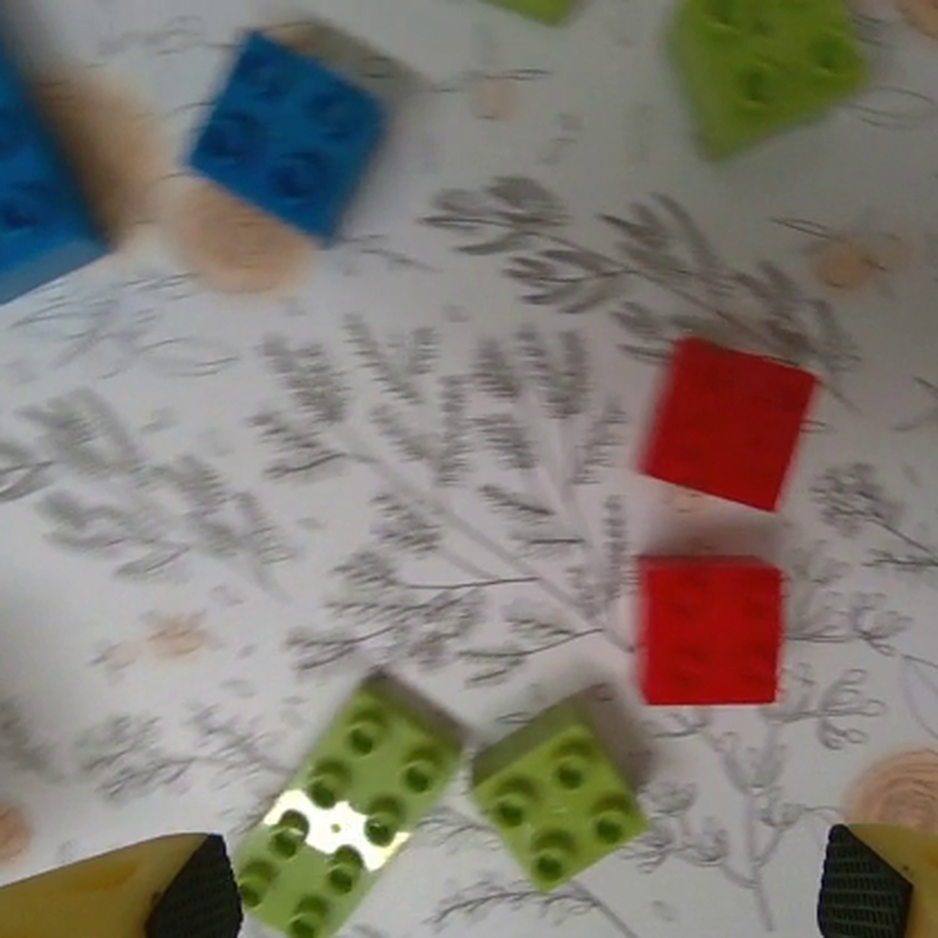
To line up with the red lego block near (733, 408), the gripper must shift right.
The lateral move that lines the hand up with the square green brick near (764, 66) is 2.0 in to the right.
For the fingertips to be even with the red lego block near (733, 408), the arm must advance 4.4 in.
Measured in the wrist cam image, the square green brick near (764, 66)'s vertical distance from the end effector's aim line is 3.3 in up.
